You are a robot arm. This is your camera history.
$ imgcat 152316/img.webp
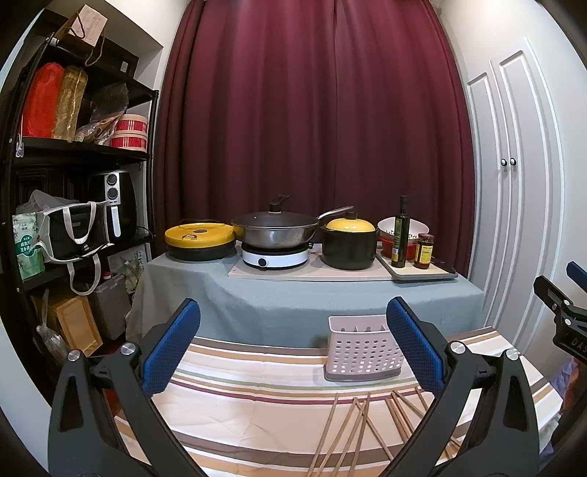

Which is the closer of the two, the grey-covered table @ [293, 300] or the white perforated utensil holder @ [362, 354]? The white perforated utensil holder
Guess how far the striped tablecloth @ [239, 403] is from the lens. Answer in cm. 35.5 cm
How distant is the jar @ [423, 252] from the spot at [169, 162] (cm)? 125.9 cm
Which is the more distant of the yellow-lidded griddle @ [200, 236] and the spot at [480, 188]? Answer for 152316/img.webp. The spot at [480, 188]
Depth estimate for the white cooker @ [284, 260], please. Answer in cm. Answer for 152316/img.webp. 76.3 cm
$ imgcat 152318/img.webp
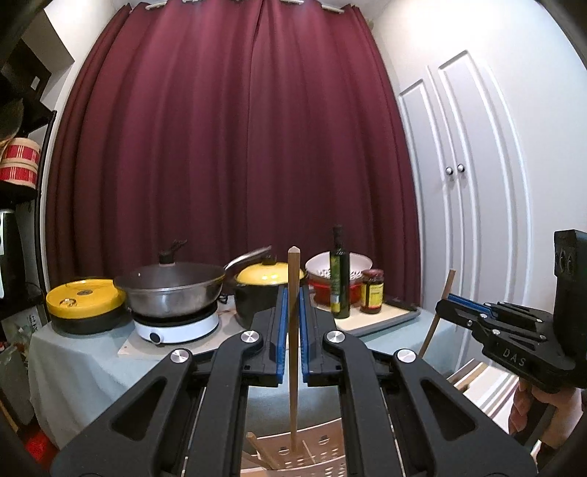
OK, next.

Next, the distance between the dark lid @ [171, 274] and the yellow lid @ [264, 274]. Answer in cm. 23.3 cm
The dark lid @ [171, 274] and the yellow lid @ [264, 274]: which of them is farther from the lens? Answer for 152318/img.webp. The yellow lid
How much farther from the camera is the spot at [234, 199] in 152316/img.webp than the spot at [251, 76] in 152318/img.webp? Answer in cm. 30.4 cm
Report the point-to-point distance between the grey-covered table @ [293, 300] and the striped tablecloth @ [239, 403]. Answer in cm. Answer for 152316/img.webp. 36.5 cm
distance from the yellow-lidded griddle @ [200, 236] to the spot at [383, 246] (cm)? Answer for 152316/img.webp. 74.0 cm
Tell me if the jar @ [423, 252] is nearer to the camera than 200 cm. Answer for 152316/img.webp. Yes
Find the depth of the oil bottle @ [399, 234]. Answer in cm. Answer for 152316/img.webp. 75.5 cm
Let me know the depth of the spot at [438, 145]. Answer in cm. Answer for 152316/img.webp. 95.5 cm
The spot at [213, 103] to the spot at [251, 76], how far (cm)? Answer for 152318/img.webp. 21.0 cm
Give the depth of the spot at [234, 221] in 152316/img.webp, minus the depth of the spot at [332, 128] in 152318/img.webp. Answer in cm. -15.8 cm
